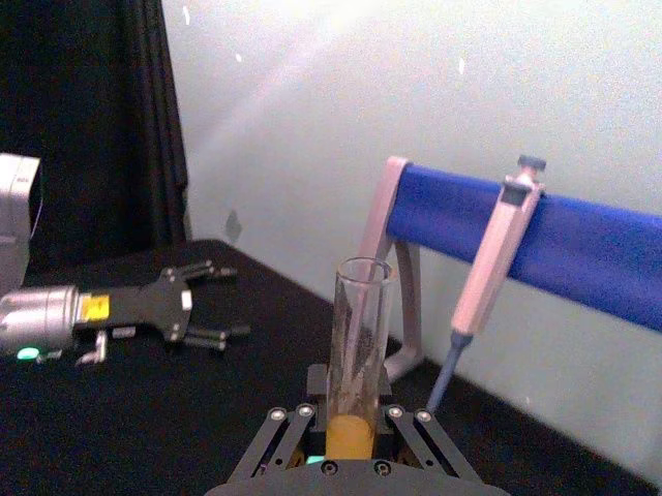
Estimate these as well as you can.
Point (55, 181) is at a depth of 852 mm.
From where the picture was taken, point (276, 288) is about 709 mm away.
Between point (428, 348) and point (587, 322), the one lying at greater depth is point (428, 348).
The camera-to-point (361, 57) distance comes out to 521 mm.
